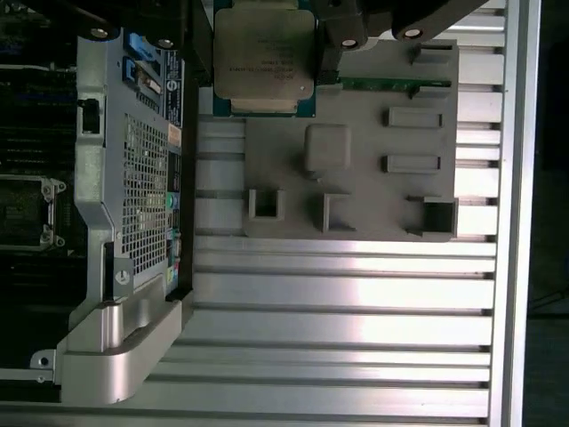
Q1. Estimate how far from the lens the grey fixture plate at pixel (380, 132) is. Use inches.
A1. 14.3

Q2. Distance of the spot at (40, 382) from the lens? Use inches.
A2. 8.1

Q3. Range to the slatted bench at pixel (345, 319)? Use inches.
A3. 14.8

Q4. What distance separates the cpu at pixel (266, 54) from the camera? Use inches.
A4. 5.8

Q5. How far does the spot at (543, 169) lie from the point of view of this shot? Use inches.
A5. 48.0

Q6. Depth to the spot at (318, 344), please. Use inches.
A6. 14.9

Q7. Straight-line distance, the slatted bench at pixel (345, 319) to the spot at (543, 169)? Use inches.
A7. 47.9

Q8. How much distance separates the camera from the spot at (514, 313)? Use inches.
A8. 14.8

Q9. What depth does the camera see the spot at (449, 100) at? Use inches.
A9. 14.2

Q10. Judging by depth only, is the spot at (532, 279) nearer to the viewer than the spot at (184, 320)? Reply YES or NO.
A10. NO

